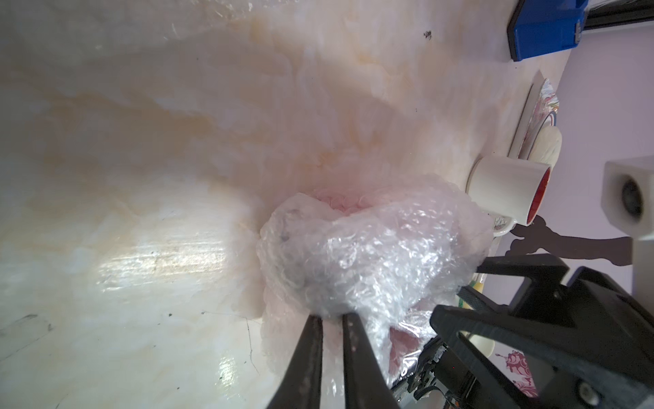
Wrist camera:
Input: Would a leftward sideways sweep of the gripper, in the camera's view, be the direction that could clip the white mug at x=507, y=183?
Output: no
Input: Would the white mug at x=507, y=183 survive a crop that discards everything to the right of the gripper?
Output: no
